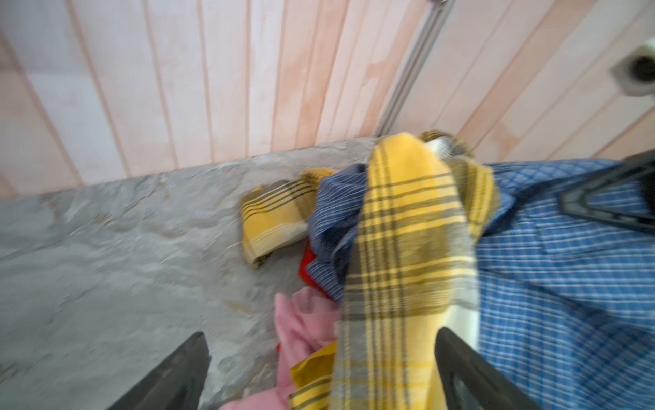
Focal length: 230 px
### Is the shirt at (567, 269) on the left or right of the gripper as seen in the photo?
right

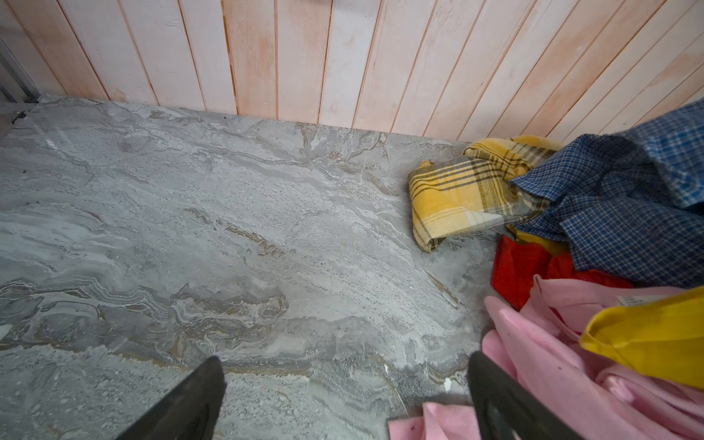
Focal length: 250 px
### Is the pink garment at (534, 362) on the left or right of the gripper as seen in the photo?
right

